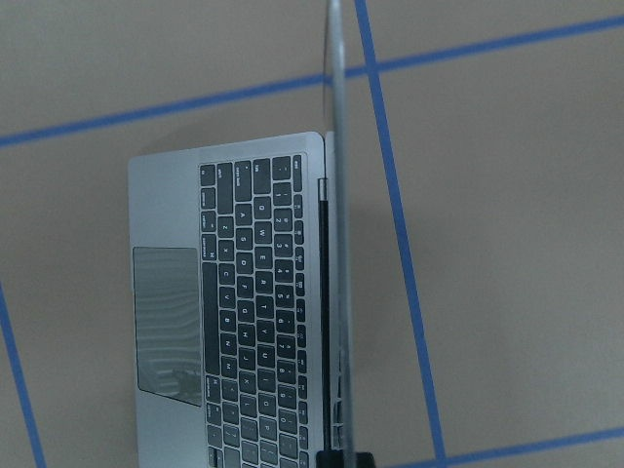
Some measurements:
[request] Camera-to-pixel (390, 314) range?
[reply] Approximately 435 millimeters.
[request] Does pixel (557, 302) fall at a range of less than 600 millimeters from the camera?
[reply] Yes.
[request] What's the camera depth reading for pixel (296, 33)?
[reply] Approximately 427 millimeters.
